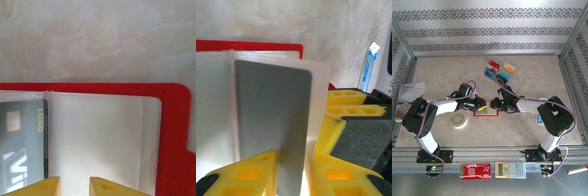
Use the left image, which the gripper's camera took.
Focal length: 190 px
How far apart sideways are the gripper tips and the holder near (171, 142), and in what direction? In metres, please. Roughly 0.043 metres to the right for the holder near (171, 142).
